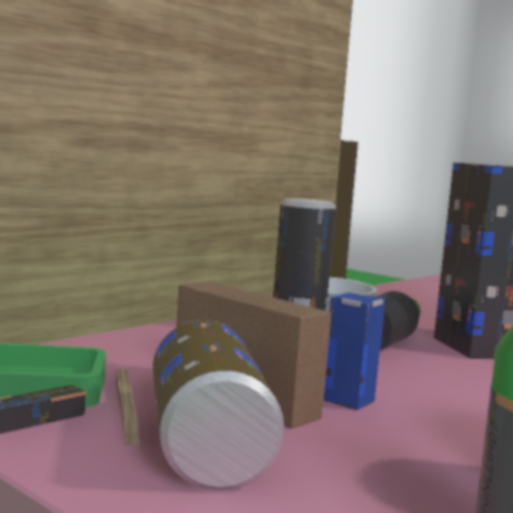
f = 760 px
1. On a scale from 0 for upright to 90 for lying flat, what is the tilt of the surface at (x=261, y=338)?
Approximately 0°
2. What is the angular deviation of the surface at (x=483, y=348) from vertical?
Approximately 0°
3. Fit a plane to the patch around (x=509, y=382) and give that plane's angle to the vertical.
Approximately 0°
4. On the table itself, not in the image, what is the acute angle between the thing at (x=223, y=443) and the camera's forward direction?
Approximately 10°
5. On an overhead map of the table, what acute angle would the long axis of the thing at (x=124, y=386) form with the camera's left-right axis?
Approximately 77°
